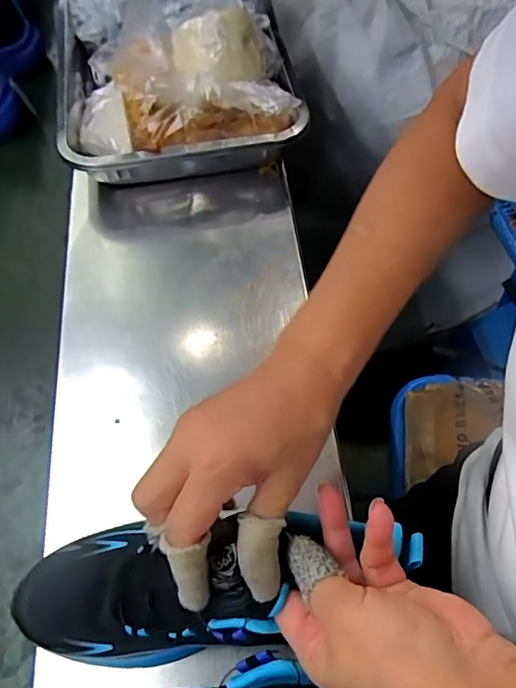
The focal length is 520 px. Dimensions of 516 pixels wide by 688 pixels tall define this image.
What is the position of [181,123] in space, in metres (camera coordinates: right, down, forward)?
(-0.067, -0.209, 0.559)

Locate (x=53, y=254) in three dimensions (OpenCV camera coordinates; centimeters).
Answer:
(-21.7, -9.0, 62.8)

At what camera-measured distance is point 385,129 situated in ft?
2.904

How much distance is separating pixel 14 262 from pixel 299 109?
0.348 metres

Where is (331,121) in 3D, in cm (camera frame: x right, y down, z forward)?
(13.1, -35.1, 89.0)

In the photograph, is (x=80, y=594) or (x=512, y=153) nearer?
(x=512, y=153)

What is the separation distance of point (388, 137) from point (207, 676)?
827 mm

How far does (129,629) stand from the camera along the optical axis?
11.73 inches

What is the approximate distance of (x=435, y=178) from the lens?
299 mm

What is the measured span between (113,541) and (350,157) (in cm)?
75.0

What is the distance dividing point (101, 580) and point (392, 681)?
0.678 feet

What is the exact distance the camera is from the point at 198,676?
34.2 cm

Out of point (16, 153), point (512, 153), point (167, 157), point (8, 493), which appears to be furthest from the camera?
point (16, 153)

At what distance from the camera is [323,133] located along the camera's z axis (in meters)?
0.895

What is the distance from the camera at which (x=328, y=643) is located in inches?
8.28

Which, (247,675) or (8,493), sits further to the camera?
(8,493)

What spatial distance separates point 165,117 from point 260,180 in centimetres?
13.6

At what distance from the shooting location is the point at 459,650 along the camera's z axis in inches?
7.46

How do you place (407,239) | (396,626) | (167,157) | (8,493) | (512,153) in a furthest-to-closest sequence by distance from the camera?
(167,157)
(8,493)
(407,239)
(512,153)
(396,626)

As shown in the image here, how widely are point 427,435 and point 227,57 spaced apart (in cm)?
45.6

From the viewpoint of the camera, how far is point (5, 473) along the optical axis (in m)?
0.466

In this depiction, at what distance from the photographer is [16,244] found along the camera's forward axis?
640mm
